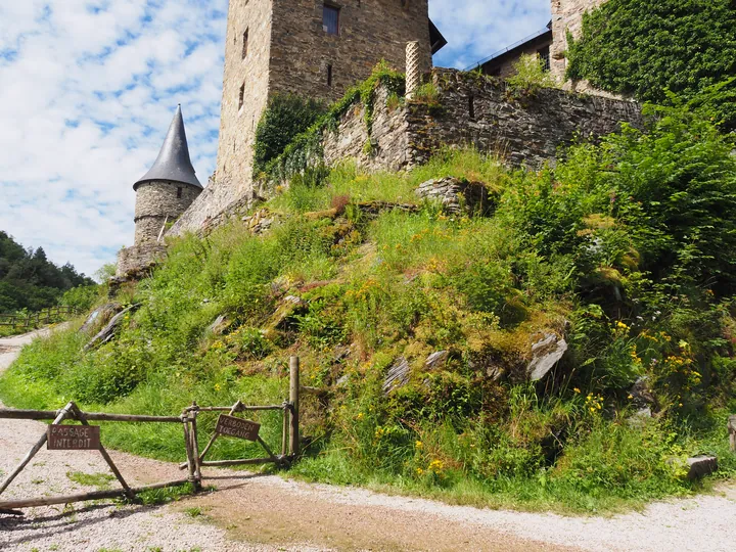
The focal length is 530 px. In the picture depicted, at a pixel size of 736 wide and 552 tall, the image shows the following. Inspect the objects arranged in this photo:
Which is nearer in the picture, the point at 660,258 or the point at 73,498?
the point at 73,498

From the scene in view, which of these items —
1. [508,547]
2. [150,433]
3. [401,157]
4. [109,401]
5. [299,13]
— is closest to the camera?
[508,547]

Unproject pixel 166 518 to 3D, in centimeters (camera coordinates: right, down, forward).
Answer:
(-152, 183, 403)

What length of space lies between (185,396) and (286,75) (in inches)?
543

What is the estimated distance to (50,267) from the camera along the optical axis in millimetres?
52844

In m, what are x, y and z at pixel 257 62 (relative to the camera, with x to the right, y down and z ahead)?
(-3.90, -7.50, 18.81)

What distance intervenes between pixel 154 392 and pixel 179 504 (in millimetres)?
3310

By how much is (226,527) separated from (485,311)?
358 cm

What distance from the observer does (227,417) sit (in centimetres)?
515

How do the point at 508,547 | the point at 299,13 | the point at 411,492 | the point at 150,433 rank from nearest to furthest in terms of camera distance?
the point at 508,547 < the point at 411,492 < the point at 150,433 < the point at 299,13

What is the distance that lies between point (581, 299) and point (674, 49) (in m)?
11.4

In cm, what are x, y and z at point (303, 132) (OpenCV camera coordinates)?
(-212, -469, 1747)

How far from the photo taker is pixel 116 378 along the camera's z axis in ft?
27.2

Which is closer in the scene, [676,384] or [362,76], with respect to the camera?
[676,384]

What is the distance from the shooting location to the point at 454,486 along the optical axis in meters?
4.84

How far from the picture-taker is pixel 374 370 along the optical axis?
5809 millimetres

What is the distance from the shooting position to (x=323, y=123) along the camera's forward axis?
14141 millimetres

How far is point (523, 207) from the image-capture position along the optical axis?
7.34 metres

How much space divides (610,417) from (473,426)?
160 centimetres

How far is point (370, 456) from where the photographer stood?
17.2 feet

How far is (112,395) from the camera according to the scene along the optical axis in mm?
8070

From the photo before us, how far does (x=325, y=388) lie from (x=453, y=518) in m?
2.27

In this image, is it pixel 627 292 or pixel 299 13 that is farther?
pixel 299 13
